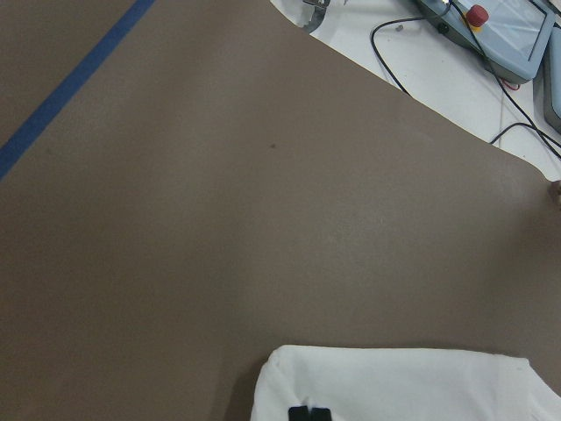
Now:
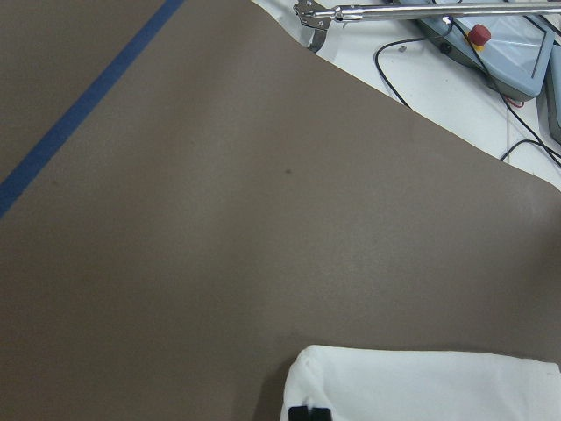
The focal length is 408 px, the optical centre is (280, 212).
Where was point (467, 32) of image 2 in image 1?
[465, 13]
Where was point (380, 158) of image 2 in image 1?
[365, 136]
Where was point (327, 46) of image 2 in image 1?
[325, 25]
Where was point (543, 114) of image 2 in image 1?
[538, 97]
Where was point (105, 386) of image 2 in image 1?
[94, 337]
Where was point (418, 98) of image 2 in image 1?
[413, 79]
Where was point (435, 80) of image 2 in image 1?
[431, 60]
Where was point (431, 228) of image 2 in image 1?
[410, 204]
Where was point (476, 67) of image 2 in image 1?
[473, 49]
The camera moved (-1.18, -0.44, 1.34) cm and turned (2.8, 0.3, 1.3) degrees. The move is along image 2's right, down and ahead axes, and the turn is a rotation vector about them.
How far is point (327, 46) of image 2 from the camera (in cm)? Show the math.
In image 1: (325, 25)
Lens distortion: small
With the camera's turn undone = (325, 25) rotated by (-2.8, -0.3, -1.3) degrees = (318, 48)
Parallax in x = 318 − 327 = -9 px, too small to triangulate
Estimated depth ≈ 50.4 cm
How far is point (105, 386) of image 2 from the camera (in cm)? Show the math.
In image 1: (94, 337)
Lens distortion: small
With the camera's turn undone = (94, 337) rotated by (-2.8, -0.3, -1.3) degrees = (91, 364)
Parallax in y = 364 − 386 = -22 px
Pixels from centre = 364 − 212 = 152 px
Depth = (focal length × move down − pixels from centre × move ahead) ÷ parallax = (408 × (-0.44) − 152 × 1.34) ÷ (-22) = (-179.52 − 203.68) ÷ (-22) = -383.2 ÷ (-22) = 17.4 cm
